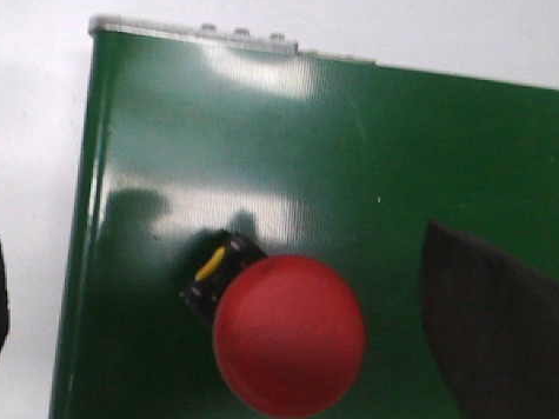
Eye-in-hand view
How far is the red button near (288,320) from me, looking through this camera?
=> 14.4 centimetres.
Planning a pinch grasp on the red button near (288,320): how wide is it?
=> 3.9 centimetres.
